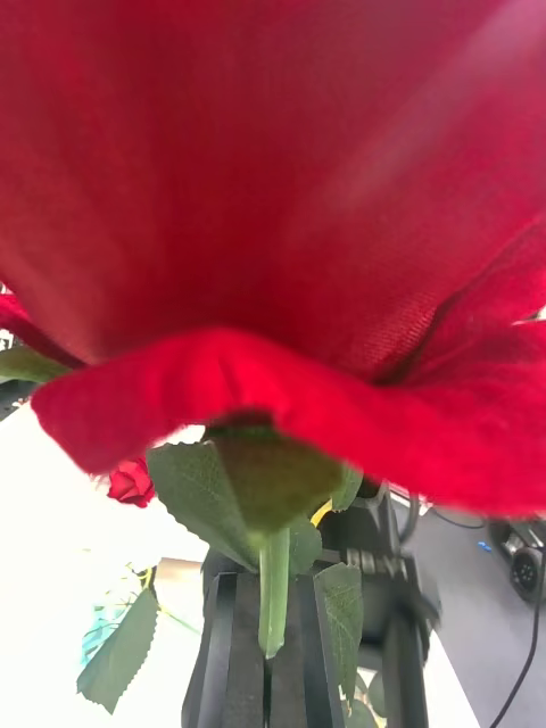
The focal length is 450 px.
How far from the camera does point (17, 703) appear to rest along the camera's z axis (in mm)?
391

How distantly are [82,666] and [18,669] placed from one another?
0.185 feet

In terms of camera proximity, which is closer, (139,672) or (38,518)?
(139,672)

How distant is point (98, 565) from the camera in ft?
1.829

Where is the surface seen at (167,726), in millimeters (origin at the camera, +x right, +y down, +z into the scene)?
(-93, 328, 398)

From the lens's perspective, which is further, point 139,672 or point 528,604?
point 528,604

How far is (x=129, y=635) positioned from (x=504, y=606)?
5.971 ft

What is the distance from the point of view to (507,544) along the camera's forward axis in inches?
81.18

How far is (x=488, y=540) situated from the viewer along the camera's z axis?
2209 mm

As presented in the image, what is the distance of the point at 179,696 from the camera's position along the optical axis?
0.424 metres

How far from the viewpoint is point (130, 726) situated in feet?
1.285

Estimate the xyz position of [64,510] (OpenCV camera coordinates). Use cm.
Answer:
(-27.9, 19.8, 59.9)

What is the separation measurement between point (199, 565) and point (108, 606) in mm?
128

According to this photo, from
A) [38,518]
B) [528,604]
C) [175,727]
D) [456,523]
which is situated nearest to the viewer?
[175,727]

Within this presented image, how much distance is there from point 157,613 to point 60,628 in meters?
0.101

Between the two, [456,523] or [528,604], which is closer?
[528,604]

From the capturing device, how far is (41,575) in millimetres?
525

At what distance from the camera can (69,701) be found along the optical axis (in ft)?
1.314

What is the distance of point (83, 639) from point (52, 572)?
0.106 metres

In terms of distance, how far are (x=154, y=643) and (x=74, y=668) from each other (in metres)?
0.079

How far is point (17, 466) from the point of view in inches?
28.25

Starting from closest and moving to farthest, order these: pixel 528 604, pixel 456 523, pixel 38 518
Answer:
pixel 38 518 < pixel 528 604 < pixel 456 523

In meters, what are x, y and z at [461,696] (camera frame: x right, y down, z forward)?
(0.212, 0.370, 0.490)
